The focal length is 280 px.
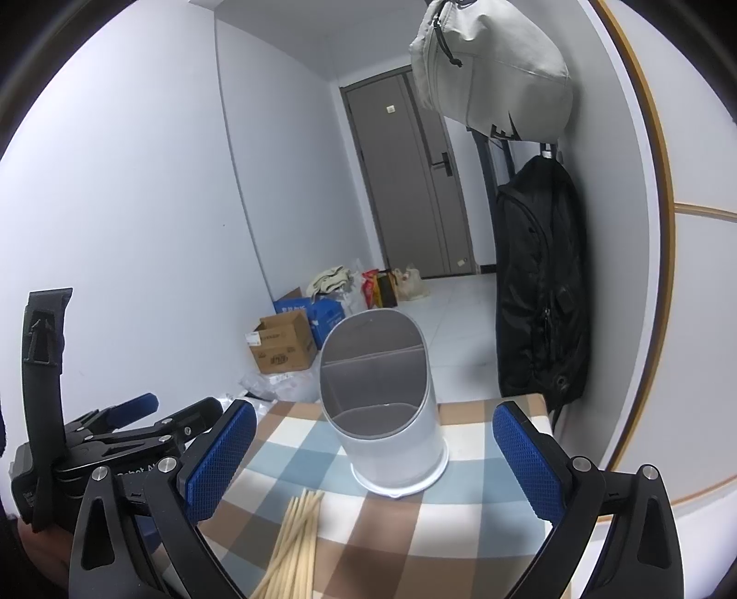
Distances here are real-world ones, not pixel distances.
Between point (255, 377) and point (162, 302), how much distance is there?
53.8 centimetres

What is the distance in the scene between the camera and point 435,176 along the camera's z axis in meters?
2.177

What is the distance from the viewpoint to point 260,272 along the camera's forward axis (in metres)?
1.382

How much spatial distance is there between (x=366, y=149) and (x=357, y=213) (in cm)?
63.3

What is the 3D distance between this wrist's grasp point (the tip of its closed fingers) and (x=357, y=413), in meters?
0.138

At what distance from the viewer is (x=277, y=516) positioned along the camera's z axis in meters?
0.260

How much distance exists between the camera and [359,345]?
1.017ft

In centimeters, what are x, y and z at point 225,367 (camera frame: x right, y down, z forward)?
(-68.1, 21.2, 113.4)

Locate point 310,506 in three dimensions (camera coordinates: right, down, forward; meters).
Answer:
(-0.076, 0.214, 0.270)

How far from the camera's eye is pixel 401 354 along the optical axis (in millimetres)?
274

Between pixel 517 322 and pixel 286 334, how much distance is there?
979 mm

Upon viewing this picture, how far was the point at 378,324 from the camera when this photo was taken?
1.003 ft

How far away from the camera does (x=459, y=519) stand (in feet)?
0.722

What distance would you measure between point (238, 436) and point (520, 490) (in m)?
0.275

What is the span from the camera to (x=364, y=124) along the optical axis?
2.160 meters

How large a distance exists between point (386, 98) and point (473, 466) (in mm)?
2743

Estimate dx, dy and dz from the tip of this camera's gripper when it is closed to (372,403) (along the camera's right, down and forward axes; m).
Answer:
(-0.005, 0.053, 0.166)

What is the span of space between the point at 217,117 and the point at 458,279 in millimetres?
2160

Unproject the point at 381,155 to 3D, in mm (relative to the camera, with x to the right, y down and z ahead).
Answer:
(43, -1482, 2258)

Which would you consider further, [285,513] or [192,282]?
[192,282]

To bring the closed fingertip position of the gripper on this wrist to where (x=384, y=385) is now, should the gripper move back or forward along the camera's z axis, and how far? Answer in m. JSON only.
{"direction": "forward", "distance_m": 0.157}

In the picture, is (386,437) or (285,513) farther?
(285,513)

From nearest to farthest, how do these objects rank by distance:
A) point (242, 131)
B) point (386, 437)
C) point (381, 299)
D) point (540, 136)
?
1. point (386, 437)
2. point (540, 136)
3. point (242, 131)
4. point (381, 299)

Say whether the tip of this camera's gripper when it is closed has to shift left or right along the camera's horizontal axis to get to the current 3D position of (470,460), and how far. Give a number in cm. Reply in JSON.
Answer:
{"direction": "right", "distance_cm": 10.7}

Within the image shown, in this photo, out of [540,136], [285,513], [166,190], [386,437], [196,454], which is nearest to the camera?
[196,454]

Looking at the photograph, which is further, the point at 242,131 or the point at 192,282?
the point at 242,131

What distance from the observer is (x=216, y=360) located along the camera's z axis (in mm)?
1094
